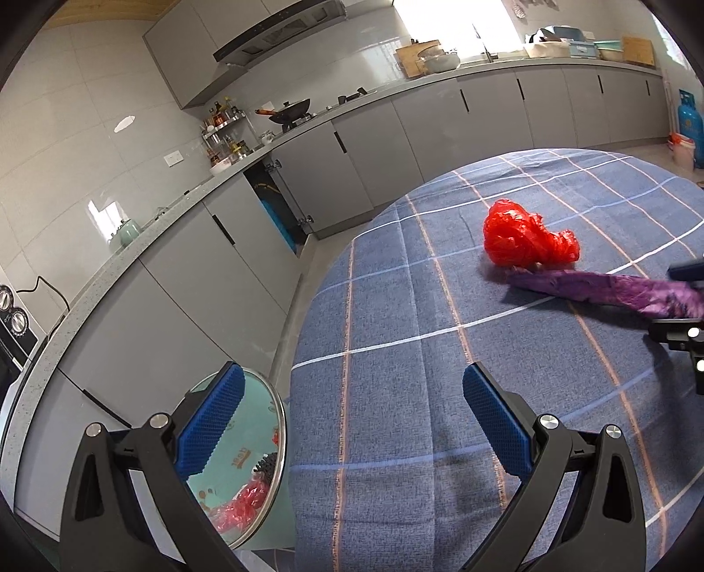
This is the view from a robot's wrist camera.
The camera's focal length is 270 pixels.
3D dist the point at (540, 122) to the point at (442, 131) ... 29.8 inches
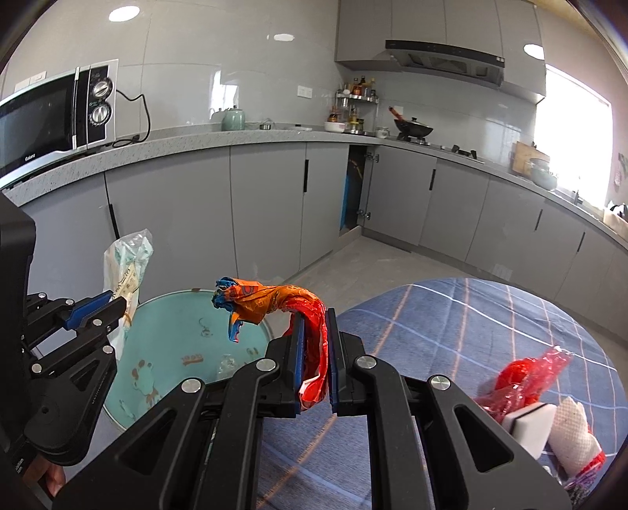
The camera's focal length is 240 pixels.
3D dist the point at (274, 64) to the point at (483, 204) ... 66.8 inches
